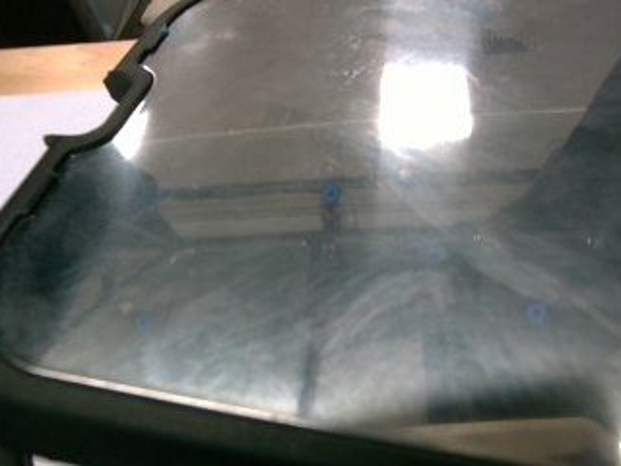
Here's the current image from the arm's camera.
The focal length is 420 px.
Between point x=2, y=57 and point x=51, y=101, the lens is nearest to point x=51, y=101.
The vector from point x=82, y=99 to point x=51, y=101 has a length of 17 millimetres.
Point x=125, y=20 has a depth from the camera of 1484 millimetres.
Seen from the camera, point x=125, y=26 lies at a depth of 1483 millimetres.
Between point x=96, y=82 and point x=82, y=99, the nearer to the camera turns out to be point x=82, y=99.
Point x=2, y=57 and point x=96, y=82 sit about 97 millimetres from each other.
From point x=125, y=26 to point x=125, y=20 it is 21 millimetres.
